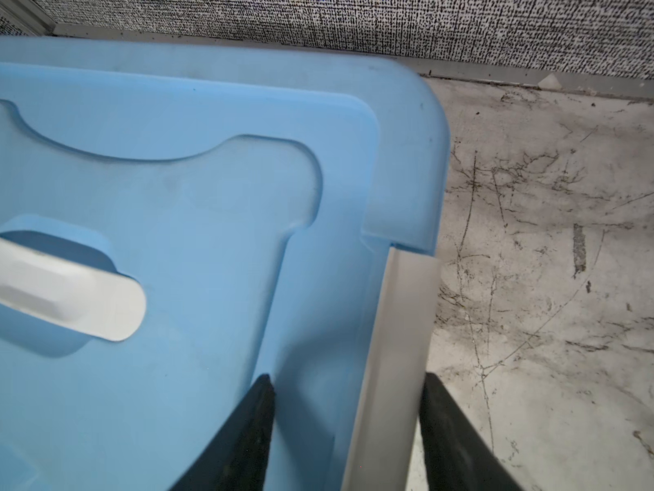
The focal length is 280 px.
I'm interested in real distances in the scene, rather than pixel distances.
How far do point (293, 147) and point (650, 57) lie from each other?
1.239 ft

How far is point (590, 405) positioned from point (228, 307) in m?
0.285

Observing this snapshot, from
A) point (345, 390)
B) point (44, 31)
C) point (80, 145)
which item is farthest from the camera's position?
point (44, 31)

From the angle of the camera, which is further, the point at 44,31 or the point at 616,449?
the point at 44,31

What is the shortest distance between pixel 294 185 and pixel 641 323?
29.9 cm

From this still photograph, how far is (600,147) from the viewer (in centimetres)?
24.3

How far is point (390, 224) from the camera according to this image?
0.318 ft

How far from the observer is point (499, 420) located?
0.224 meters

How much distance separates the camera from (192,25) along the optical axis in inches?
16.11

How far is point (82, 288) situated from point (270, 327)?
0.280 ft

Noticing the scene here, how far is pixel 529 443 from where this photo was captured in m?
0.217

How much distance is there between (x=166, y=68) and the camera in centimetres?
13.1

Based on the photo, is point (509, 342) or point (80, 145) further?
point (509, 342)

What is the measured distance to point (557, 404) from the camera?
0.711 ft

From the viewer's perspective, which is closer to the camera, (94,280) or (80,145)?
(94,280)

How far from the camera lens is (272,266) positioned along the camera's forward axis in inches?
4.16

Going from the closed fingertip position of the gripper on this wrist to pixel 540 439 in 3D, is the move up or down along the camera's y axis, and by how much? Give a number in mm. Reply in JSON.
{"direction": "down", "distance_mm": 98}

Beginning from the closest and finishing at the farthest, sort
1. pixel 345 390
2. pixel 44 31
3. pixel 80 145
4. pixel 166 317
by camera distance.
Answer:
pixel 345 390 → pixel 166 317 → pixel 80 145 → pixel 44 31

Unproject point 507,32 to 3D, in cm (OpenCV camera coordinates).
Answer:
(18.8, -20.8, 26.9)

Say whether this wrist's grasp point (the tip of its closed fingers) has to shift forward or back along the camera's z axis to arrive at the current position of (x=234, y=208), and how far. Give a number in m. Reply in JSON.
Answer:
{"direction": "forward", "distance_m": 0.019}

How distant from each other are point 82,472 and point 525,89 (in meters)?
0.408

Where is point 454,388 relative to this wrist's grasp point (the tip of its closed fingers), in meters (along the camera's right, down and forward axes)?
(0.107, 0.069, 0.141)

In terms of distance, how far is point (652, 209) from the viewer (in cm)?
22.4

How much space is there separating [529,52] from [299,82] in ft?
1.022

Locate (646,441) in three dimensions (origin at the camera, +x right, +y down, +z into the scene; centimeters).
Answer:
(24.1, 13.8, 19.9)

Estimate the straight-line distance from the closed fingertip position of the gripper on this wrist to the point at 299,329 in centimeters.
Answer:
2.4

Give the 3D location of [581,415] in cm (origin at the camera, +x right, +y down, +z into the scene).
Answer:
(20.2, 12.6, 21.1)
